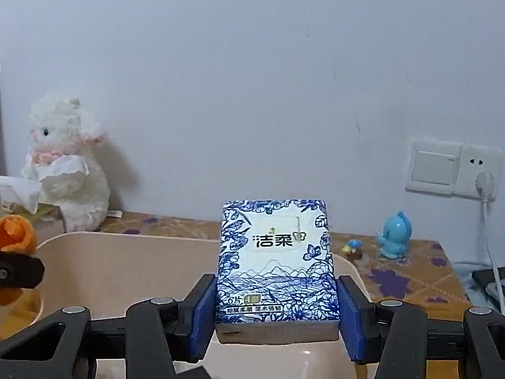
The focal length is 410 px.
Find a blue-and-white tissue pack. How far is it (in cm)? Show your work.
Position in the image: (275, 272)
Edges: (218, 271), (333, 271)
Size in the image = 333 - 218 = 115 px
Physical size ~ 4.0 cm
Depth = focal length * physical size / size in the image = 410 * 4.0 / 115 = 14.3 cm
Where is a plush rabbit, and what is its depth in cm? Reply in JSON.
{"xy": [64, 132], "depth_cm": 57.9}
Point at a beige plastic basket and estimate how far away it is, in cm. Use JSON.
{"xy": [104, 272], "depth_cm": 38.5}
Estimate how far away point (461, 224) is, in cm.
68.3
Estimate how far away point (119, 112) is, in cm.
66.8
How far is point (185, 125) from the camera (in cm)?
66.7
